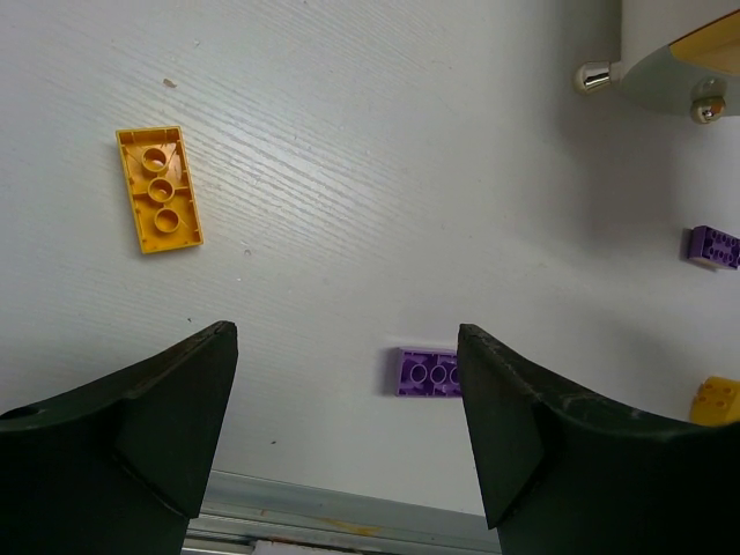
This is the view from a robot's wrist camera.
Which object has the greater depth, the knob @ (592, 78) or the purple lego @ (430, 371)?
The knob sits farther back.
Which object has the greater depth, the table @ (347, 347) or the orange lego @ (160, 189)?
The table sits farther back.
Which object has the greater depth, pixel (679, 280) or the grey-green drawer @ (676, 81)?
Pixel (679, 280) sits farther back.
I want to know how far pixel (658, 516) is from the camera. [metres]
Close to 0.053 metres.
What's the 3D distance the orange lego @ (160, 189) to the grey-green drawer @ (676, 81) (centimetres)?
About 35.7 centimetres apart.
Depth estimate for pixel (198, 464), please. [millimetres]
Estimated at 116 millimetres.
